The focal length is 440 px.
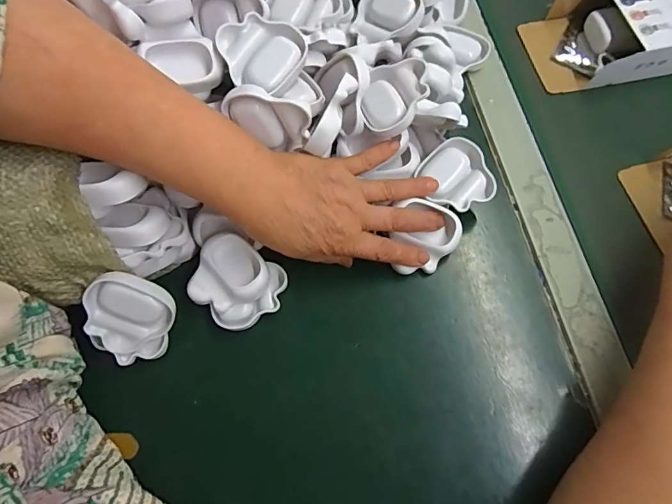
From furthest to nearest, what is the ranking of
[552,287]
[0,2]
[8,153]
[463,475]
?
[552,287] > [463,475] > [8,153] > [0,2]

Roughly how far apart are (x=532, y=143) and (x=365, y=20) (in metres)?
0.193

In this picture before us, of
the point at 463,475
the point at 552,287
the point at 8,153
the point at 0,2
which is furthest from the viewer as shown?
the point at 552,287

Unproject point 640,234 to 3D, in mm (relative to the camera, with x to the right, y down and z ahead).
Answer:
(267, -15, 389)

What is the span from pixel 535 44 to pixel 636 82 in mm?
104

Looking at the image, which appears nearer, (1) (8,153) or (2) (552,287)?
(1) (8,153)

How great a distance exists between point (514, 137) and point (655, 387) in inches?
9.60

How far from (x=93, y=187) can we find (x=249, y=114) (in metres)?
0.117

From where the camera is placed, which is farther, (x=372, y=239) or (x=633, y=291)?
(x=633, y=291)

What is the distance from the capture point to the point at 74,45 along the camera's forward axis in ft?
0.838

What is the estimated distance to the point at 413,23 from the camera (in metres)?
0.380

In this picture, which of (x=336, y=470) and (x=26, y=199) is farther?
(x=336, y=470)

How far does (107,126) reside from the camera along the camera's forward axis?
271 mm

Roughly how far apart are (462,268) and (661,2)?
311mm

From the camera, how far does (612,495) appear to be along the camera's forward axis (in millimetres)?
269

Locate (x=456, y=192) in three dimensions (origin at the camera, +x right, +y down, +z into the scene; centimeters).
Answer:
(10.1, -5.0, 37.2)

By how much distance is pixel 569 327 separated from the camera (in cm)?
35.6

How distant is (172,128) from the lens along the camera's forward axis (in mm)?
281

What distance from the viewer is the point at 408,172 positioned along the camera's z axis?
14.82 inches

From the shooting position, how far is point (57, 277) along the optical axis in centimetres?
32.1

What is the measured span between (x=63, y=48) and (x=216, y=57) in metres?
0.108

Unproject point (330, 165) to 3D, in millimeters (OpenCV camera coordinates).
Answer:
(-4, -66, 338)

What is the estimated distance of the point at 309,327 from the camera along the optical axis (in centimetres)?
37.3
